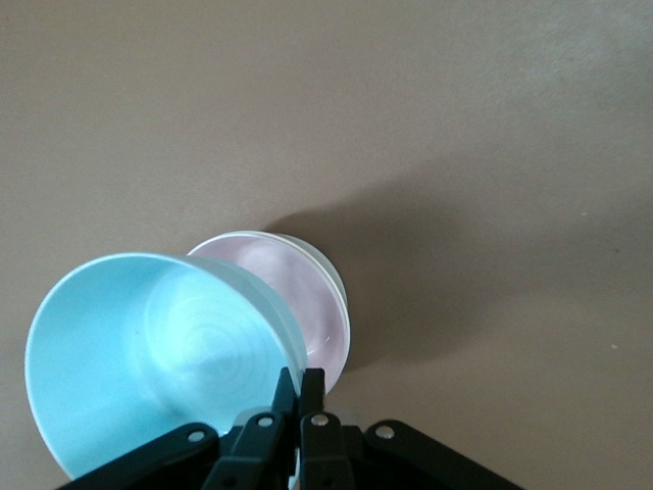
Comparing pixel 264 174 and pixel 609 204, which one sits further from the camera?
pixel 264 174

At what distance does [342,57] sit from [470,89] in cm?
7.9

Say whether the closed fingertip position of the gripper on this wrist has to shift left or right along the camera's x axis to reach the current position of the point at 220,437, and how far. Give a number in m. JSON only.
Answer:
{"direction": "left", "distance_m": 0.022}

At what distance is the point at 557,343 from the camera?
0.796ft

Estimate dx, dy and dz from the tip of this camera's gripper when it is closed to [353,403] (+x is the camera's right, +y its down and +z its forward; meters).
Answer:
(0.029, 0.055, 0.123)

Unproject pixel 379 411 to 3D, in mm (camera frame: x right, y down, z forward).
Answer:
(36, 119, 284)

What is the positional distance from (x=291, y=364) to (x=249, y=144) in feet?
0.560

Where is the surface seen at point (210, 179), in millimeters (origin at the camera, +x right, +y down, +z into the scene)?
(-83, -47, 278)

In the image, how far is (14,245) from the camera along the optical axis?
33.7cm

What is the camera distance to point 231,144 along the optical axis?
26.8cm

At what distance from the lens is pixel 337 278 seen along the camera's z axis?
0.842 feet

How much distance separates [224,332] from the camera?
181 millimetres

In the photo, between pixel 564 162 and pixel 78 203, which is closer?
pixel 564 162

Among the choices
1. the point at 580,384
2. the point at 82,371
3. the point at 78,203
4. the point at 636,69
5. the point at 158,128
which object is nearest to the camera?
the point at 82,371

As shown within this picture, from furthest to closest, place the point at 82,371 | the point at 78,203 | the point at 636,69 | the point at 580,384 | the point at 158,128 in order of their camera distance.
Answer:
the point at 78,203, the point at 158,128, the point at 580,384, the point at 636,69, the point at 82,371

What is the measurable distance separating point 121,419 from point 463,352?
200 millimetres

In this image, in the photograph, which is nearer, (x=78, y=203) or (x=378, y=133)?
(x=378, y=133)

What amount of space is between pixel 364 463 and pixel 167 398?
0.389 ft

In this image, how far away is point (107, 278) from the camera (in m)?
0.154

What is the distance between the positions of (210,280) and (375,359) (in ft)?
0.481

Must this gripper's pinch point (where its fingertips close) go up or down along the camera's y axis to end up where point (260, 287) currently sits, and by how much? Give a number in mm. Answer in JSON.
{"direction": "up", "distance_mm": 43}

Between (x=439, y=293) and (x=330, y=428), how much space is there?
0.525 feet

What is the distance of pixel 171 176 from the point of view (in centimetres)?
28.4

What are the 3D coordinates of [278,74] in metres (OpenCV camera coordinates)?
(-0.033, -0.110, 0.251)

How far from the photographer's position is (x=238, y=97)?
26.0 cm

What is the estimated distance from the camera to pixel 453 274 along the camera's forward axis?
0.250 metres

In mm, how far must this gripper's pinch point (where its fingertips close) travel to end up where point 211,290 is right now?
59
